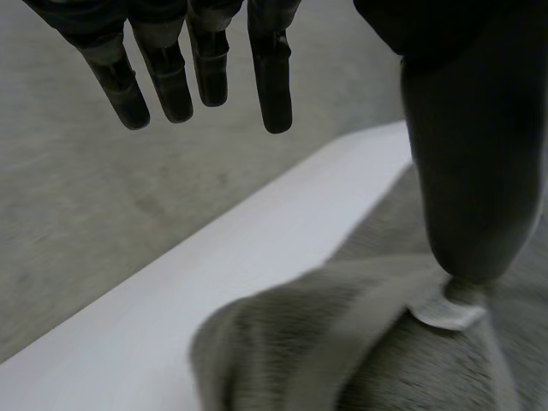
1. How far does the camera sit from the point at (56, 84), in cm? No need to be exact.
58 cm
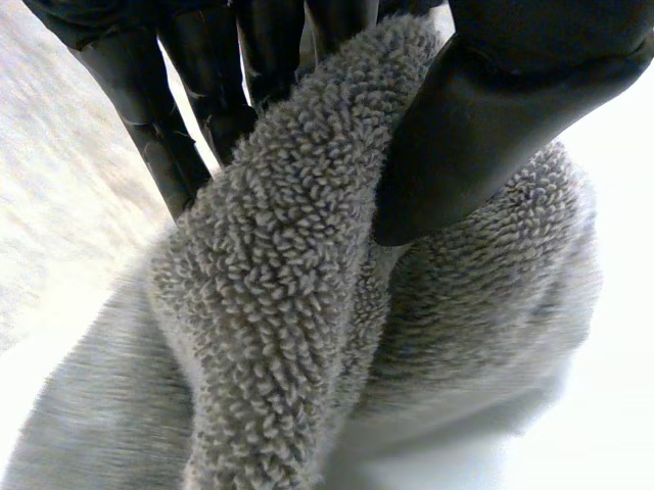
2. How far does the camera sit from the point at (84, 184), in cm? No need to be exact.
57 cm
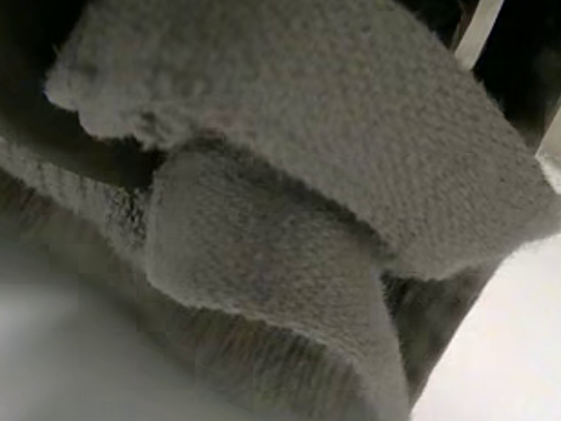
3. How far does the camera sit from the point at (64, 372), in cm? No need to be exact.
17 cm
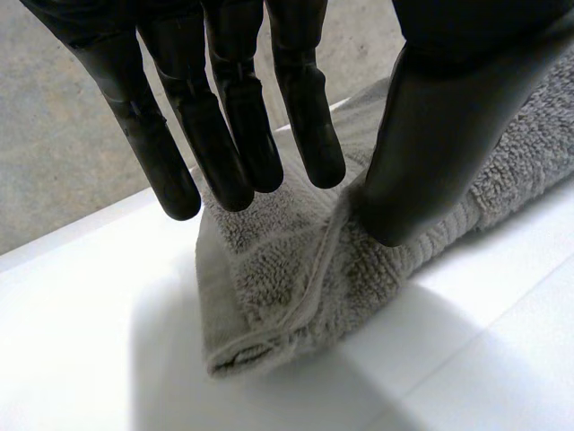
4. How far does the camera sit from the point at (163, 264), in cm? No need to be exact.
35 cm
